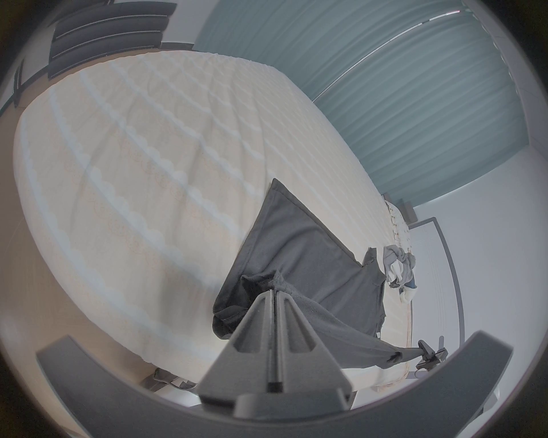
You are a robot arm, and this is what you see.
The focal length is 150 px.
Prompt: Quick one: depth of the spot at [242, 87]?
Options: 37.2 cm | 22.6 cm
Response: 37.2 cm

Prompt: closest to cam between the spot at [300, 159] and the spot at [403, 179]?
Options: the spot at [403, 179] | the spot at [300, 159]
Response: the spot at [300, 159]

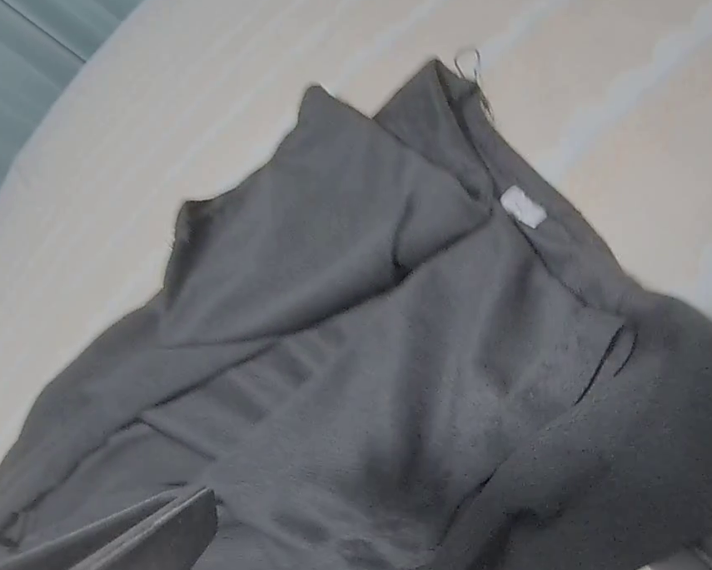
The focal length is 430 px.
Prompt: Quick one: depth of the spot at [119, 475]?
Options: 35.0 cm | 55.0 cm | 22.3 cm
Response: 22.3 cm

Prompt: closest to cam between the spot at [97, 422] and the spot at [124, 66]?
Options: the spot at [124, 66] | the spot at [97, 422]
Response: the spot at [97, 422]

